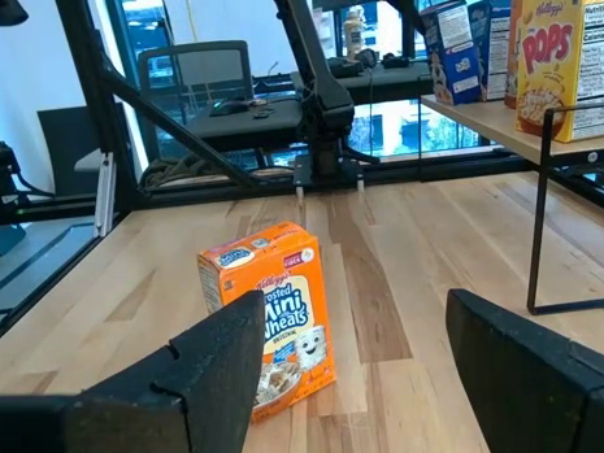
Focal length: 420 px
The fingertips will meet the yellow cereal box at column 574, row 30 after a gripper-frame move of 17.6 centimetres to the right, 8.9 centimetres up and 24.8 centimetres forward.
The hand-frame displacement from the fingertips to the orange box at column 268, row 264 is 4.5 centimetres to the left, 5.7 centimetres down and 15.0 centimetres forward.
